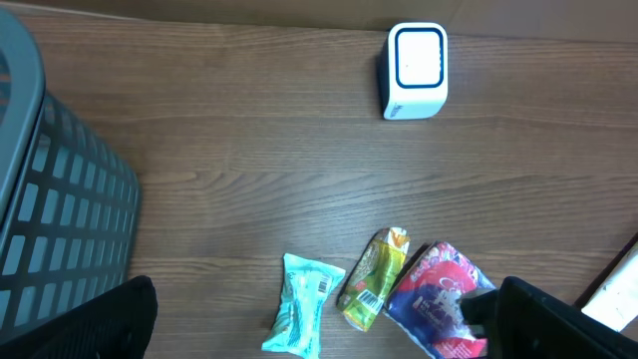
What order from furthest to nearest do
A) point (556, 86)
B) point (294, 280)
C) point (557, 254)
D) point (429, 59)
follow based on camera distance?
point (556, 86) → point (557, 254) → point (429, 59) → point (294, 280)

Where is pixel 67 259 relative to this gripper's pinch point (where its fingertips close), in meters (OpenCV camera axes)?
(-0.221, 0.035, 0.184)

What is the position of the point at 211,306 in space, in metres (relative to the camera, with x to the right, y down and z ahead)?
(-0.150, 0.172, 0.440)

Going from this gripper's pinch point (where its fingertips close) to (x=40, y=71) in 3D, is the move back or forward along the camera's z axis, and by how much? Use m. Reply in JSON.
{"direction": "forward", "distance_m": 0.107}

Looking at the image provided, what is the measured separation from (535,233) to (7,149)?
0.618 meters

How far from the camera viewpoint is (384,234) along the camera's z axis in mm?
446

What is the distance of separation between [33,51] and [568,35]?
2.457 feet

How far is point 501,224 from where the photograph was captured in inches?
19.81

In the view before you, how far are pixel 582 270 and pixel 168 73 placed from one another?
0.718 m

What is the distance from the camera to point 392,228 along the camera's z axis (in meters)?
0.435

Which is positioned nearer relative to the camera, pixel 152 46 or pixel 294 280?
pixel 294 280

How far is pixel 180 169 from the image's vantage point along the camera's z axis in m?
0.477

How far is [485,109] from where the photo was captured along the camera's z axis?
54.5 cm

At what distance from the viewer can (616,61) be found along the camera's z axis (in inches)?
23.23

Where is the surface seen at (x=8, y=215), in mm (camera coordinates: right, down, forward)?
(-188, 21, 192)

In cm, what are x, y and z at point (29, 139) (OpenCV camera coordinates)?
(-18.0, -2.6, 19.7)

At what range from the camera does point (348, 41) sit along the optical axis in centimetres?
55.0

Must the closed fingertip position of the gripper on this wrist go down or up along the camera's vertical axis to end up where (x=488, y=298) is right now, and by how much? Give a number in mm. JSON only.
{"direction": "down", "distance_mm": 72}

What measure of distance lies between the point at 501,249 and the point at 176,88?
562mm

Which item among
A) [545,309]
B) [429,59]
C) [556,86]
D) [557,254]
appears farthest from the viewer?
[556,86]

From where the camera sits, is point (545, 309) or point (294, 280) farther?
point (294, 280)

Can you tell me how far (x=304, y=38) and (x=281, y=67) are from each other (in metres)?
0.067

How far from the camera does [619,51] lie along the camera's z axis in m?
0.595

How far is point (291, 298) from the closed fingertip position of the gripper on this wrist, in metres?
0.356

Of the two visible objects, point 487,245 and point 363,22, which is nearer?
point 487,245

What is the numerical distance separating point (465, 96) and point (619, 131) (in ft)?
0.928

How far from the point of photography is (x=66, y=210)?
0.271 metres
